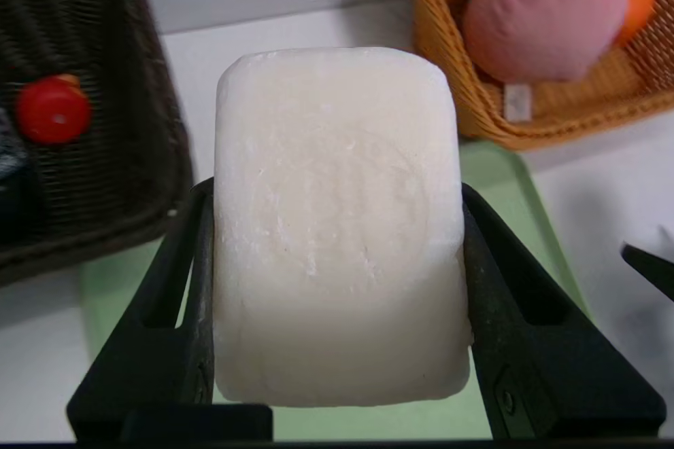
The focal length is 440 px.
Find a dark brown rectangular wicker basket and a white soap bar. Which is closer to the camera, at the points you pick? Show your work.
Dark brown rectangular wicker basket: at (48, 15), depth ≈ 30.6 cm
White soap bar: at (341, 325), depth ≈ 8.9 cm
Depths: 8.9 < 30.6
Closer to the camera: white soap bar
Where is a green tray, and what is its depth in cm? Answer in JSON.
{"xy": [444, 419], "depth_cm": 33.0}
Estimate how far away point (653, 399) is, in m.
0.06
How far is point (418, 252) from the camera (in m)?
0.09
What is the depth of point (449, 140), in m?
0.10
